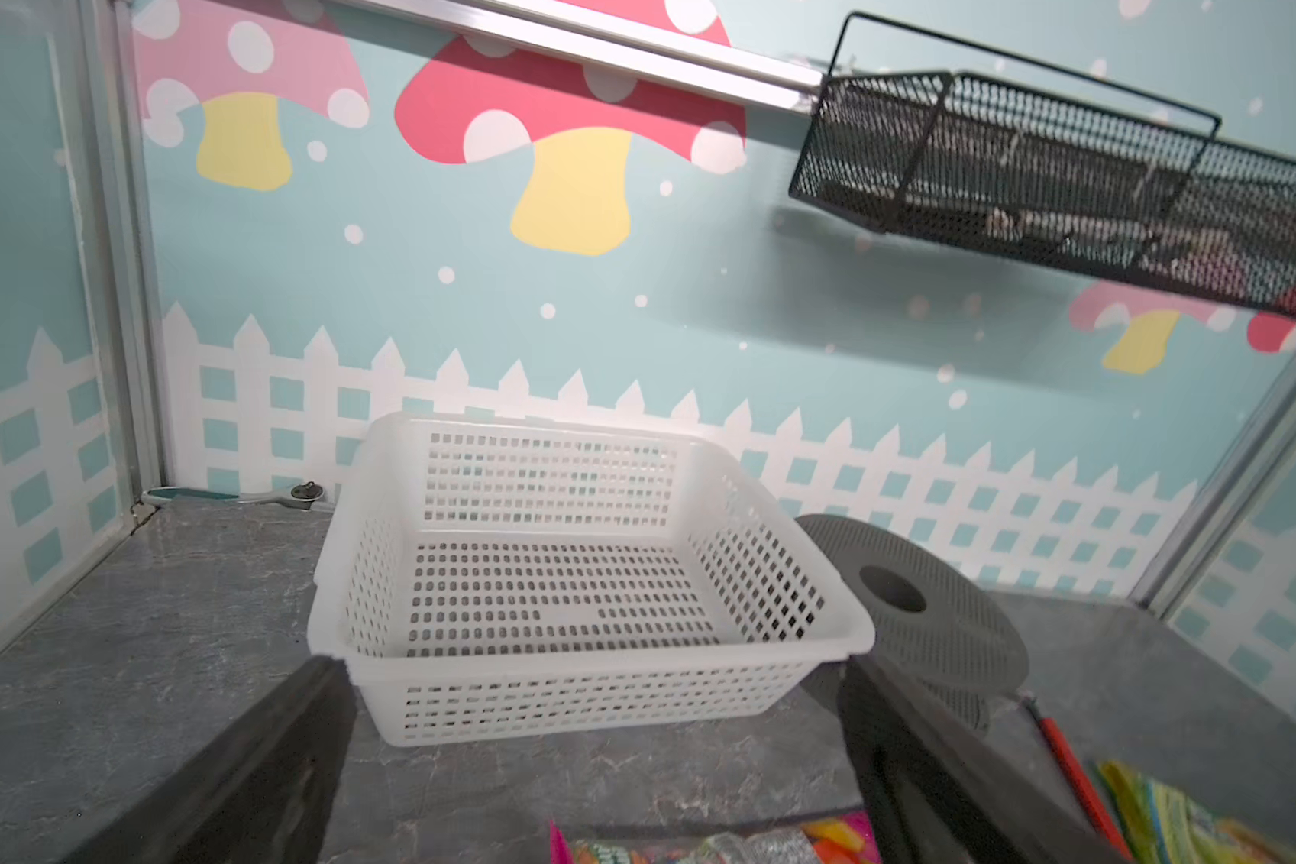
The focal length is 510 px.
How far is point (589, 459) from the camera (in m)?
0.53
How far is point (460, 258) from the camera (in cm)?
46.3
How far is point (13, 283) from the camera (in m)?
0.34
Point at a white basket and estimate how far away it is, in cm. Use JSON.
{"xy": [562, 577], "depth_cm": 48.0}
